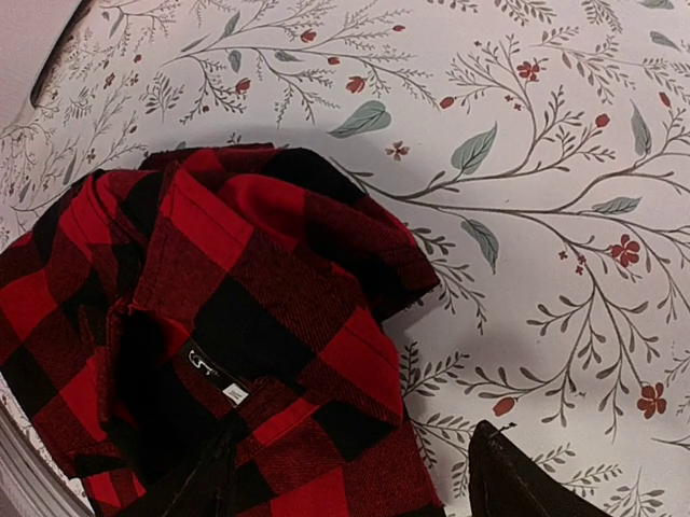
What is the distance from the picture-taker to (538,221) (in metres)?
0.155

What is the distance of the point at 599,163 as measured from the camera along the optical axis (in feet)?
0.488

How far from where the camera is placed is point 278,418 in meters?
0.143

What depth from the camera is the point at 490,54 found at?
0.171 m

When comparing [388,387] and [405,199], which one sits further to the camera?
[405,199]

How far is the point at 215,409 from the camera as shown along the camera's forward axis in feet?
0.508

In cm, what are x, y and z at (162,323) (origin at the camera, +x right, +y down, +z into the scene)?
(-8.3, 3.0, 15.0)

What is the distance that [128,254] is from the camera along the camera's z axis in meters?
0.152

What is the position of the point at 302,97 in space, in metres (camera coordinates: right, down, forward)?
(-0.026, -0.093, 0.200)

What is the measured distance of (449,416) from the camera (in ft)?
0.510

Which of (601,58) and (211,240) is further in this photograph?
(601,58)

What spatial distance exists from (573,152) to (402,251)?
107mm

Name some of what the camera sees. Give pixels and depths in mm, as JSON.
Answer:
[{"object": "collar tag", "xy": [216, 377], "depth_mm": 150}]

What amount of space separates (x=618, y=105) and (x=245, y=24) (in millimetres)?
249

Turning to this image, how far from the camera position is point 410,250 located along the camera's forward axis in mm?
130

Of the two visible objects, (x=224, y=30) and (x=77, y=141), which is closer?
(x=224, y=30)

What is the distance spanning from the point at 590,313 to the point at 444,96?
131mm

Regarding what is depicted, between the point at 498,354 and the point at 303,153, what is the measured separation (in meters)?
0.124
